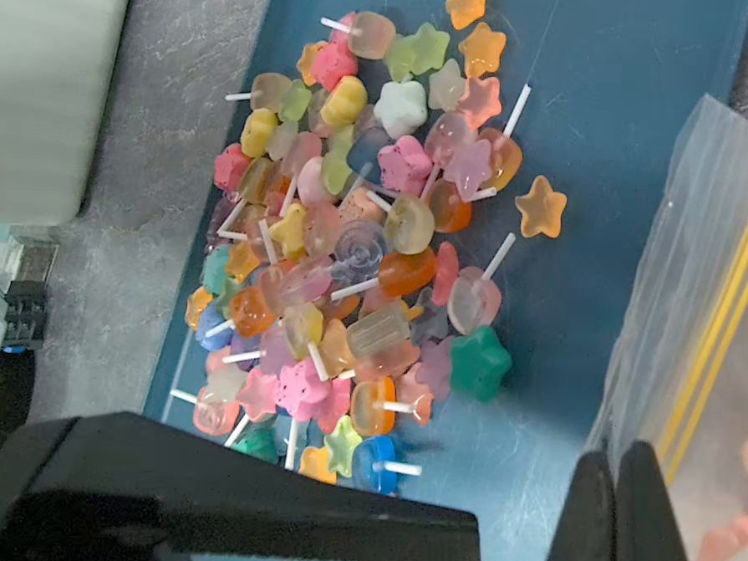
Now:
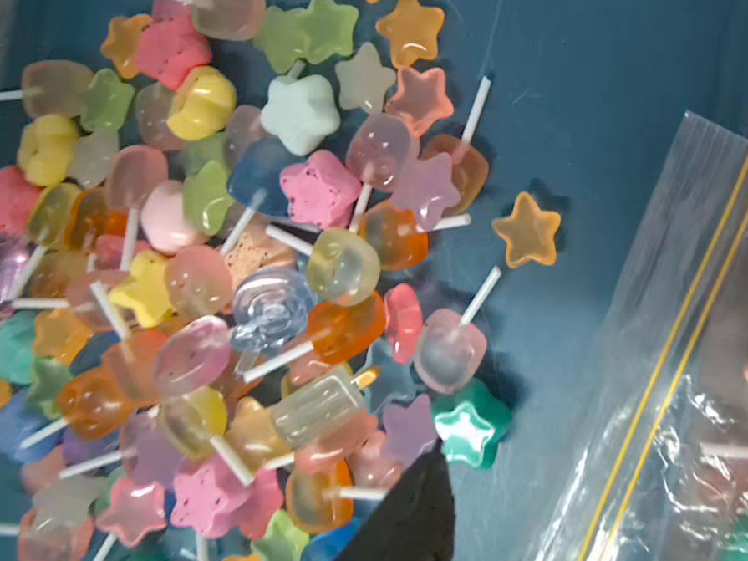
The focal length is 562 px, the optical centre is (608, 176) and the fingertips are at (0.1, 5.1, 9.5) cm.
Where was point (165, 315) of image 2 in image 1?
[298, 250]
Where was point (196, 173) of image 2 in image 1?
[332, 151]
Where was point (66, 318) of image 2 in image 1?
[246, 248]
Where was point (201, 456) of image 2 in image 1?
[300, 356]
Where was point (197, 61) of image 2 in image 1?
[345, 72]
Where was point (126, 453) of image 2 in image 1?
[262, 352]
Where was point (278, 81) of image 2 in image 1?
[388, 85]
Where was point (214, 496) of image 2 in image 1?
[301, 386]
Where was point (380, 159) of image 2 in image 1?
[446, 144]
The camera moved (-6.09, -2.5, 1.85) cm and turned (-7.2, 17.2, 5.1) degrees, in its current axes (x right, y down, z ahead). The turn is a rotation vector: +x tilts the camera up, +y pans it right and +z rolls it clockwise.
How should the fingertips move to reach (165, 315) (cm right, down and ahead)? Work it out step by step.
In image 1: (298, 250)
Lens distortion: small
Corrected for the turn = (298, 250) rotated by (7.2, -17.2, -5.1) degrees = (39, 231)
Disparity in x = 39 - 165 = -126 px
Pixels from centre = 39 - 608 = -569 px
Depth = (focal length * move right - pixels from centre * move ahead) / disparity = (562 * (-6.09) - (-569) * 1.85) / (-126) = (-3422.58 - (-1052.65)) / (-126) = -2369.93 / (-126) = 18.8 cm
Right of the camera ~ -14.8 cm
Down from the camera ~ 4.4 cm
From the fingertips = (right, down, depth) - fingertips = (-14.8, 4.4, 18.8) - (0.1, 5.1, 9.5) = (-14.9, -0.7, 9.3) cm
Between the fingers? no
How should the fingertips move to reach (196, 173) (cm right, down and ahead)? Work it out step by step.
In image 1: (332, 151)
Lens distortion: small
Corrected for the turn = (332, 151) rotated by (7.2, -17.2, -5.1) degrees = (66, 104)
Disparity in x = 66 - 196 = -130 px
Pixels from centre = 66 - 608 = -542 px
Depth = (focal length * move right - pixels from centre * move ahead) / disparity = (562 * (-6.09) - (-542) * 1.85) / (-130) = (-3422.58 - (-1002.7)) / (-130) = -2419.88 / (-130) = 18.6 cm
Right of the camera = (x - centre x) * depth / focal length = (196 - 608) * 18.6 / 562 = -13.6 cm
Down from the camera = (y - centre y) * depth / focal length = (173 - 176) * 18.6 / 562 = -0.1 cm
From the fingertips = (right, down, depth) - fingertips = (-13.6, -0.1, 18.6) - (0.1, 5.1, 9.5) = (-13.7, -5.2, 9.1) cm
Between the fingers? no
